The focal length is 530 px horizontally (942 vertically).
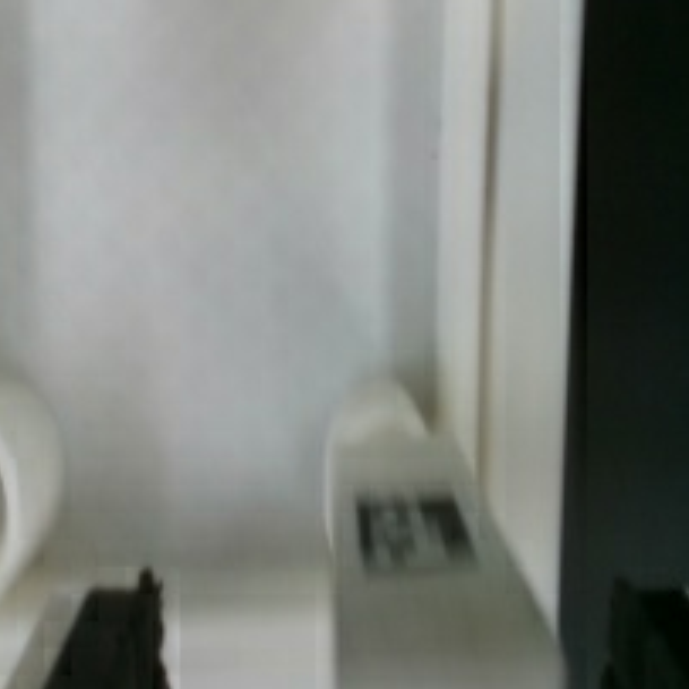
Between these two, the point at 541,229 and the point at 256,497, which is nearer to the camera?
the point at 541,229

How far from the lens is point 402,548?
9.7 centimetres

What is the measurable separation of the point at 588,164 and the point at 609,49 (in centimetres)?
2.0

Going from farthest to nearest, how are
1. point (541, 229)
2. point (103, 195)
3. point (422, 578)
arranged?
point (103, 195)
point (541, 229)
point (422, 578)

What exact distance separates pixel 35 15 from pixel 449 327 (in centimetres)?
13.5

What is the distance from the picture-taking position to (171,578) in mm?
172

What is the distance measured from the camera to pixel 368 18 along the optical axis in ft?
0.530

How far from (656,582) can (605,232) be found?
0.070 meters

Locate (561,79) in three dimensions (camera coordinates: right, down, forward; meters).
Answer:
(0.057, -0.039, 0.140)

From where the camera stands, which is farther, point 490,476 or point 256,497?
point 256,497

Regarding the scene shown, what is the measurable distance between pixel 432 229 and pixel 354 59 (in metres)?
0.038

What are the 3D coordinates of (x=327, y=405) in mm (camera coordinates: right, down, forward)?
(-5, 11, 171)

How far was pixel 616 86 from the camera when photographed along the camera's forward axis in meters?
0.167

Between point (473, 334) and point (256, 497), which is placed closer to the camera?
point (473, 334)

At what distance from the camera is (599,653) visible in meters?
0.184

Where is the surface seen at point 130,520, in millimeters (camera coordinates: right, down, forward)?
(-68, 32, 172)

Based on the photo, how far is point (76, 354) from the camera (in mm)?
167

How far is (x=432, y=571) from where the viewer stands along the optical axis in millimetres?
92

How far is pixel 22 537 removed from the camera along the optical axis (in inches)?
5.87

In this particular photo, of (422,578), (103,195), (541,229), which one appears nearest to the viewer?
(422,578)

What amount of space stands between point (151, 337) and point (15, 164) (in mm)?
48

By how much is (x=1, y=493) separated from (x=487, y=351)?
0.147 metres

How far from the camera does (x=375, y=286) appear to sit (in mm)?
169
